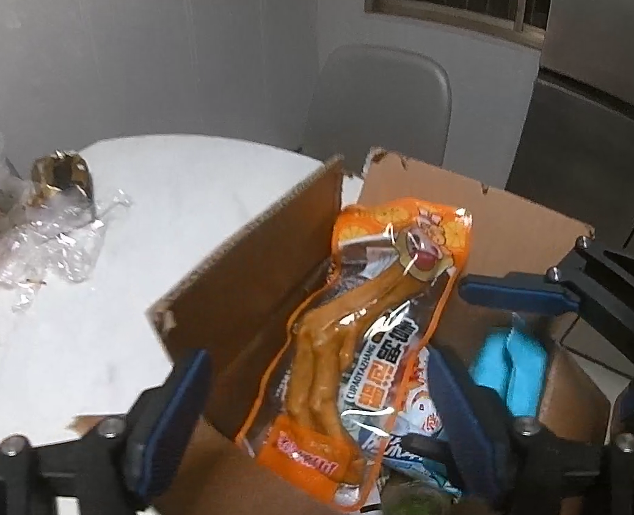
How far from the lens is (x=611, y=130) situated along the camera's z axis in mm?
679

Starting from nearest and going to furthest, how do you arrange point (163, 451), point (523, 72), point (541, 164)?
point (163, 451) → point (541, 164) → point (523, 72)

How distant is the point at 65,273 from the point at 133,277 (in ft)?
0.331

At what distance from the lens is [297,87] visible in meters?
1.795

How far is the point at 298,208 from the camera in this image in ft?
0.590

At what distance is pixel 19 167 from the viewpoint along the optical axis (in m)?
0.813

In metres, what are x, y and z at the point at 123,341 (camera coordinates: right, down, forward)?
(-0.188, 0.082, 0.323)

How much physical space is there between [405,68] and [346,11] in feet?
3.222

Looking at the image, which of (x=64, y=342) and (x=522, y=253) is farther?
(x=64, y=342)

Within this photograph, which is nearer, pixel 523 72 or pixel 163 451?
pixel 163 451

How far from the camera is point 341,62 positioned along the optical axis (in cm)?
96.7

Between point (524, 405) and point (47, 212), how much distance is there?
1.753ft

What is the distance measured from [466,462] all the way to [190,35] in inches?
56.78

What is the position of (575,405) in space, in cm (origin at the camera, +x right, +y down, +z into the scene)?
(14.9, 8.6, 16.5)

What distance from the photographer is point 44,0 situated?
632 millimetres

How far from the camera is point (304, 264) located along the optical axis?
0.207 metres

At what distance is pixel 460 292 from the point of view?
0.174 metres

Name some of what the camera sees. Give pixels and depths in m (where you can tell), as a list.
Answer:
- grey chair (375, 107): 0.976 m
- orange snack pouch (357, 328): 0.190 m
- green jelly cup (410, 511)
- white round table (126, 328): 0.334 m
- open cardboard box (255, 280): 0.171 m
